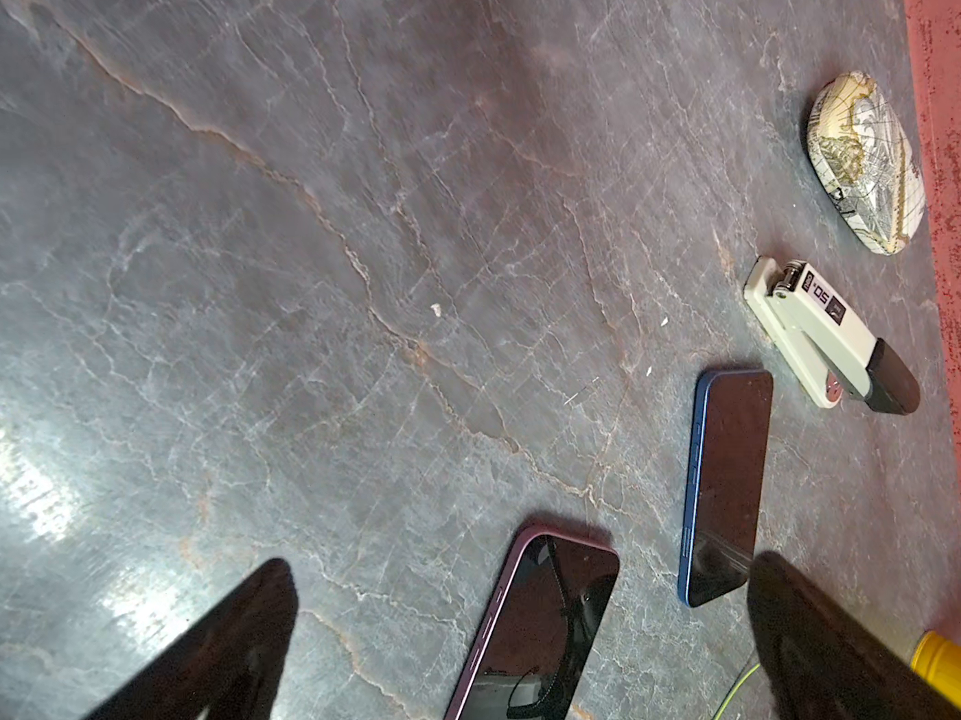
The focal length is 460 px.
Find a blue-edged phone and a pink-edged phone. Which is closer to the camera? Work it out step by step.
Blue-edged phone: pixel (735, 395), depth: about 30.2 cm
Pink-edged phone: pixel (538, 629), depth: about 23.3 cm
Comparison: 23.3 < 30.2
Closer: pink-edged phone
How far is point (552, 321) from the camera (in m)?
0.233
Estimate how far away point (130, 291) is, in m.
0.146
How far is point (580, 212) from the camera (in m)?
0.236
